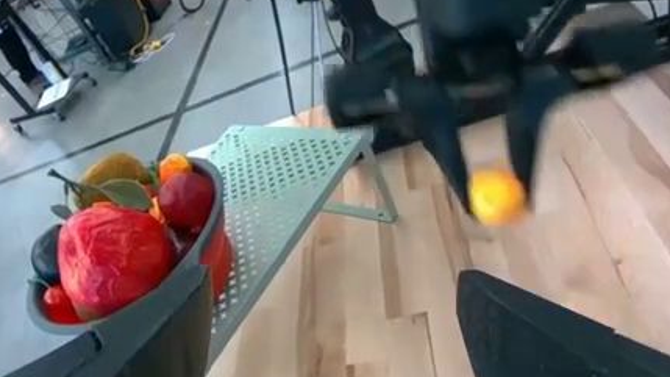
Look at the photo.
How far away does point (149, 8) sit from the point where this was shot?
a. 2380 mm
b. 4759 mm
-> b. 4759 mm
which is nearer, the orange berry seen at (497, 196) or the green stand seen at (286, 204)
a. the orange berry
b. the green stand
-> a. the orange berry
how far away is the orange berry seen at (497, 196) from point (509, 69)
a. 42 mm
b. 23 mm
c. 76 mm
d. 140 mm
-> c. 76 mm
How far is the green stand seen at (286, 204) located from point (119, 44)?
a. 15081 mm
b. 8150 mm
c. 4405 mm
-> c. 4405 mm
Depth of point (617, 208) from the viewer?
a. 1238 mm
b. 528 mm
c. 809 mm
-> b. 528 mm
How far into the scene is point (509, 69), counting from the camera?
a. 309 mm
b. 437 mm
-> a. 309 mm
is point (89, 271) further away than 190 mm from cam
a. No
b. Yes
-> b. Yes
